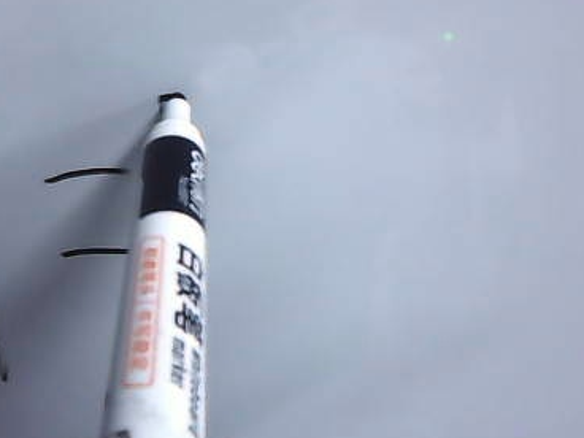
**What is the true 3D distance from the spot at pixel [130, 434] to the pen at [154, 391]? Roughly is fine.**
7 millimeters

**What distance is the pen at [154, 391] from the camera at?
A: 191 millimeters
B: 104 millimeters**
B

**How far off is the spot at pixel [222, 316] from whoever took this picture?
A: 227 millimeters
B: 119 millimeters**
A

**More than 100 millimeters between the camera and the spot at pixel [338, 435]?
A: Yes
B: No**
A

